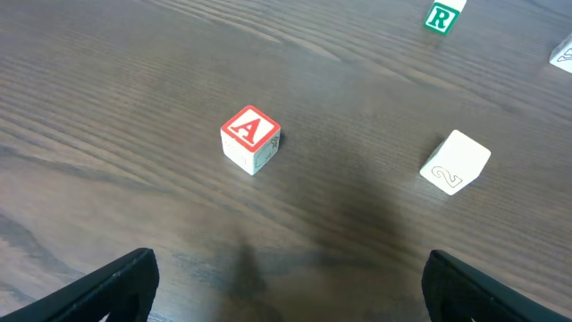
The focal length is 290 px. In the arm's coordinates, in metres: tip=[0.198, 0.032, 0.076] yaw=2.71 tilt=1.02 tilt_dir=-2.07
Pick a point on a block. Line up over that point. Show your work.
Block: pixel (251, 139)
Going straight down, the gripper lands at: (268, 298)
Gap right in the picture ≈ -0.017 m
Gap up in the picture ≈ 0.091 m
Picture right, in the arm's axes = (cos(yaw), sin(yaw)) = (cos(2.71), sin(2.71)) = (-0.908, 0.418)
Picture up, in the arm's axes = (-sin(yaw), cos(yaw)) = (-0.418, -0.908)
Move = gap right × picture right + gap up × picture up = -0.017 × (-0.908, 0.418) + 0.091 × (-0.418, -0.908) = (-0.023, -0.090) m
New position = tip + move = (0.198, 0.032) + (-0.023, -0.090) = (0.175, -0.058) m
Distance to move = √((-0.023)² + (-0.090)²) = 0.093 m
Lined up to begin with (within 0.02 m)? 0.093 ≥ 0.02, so no
